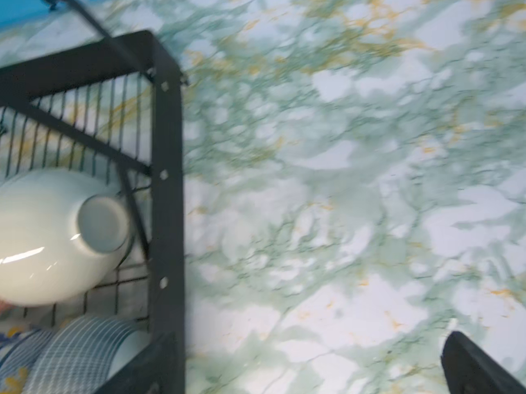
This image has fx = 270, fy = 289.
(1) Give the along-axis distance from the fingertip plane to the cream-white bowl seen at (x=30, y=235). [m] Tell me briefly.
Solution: I'd say 0.107 metres.
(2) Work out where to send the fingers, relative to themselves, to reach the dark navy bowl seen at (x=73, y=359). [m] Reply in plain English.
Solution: 0.156 metres to the left, 0.090 metres down and 0.054 metres forward from the fingertips.
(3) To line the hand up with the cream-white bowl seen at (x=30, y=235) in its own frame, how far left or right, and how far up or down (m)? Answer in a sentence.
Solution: It's 0.207 metres to the left and 0.032 metres down in the gripper's frame.
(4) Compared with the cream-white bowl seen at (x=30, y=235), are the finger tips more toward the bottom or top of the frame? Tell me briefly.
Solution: The finger tips are nearer the bottom of the frame than the cream-white bowl seen at (x=30, y=235).
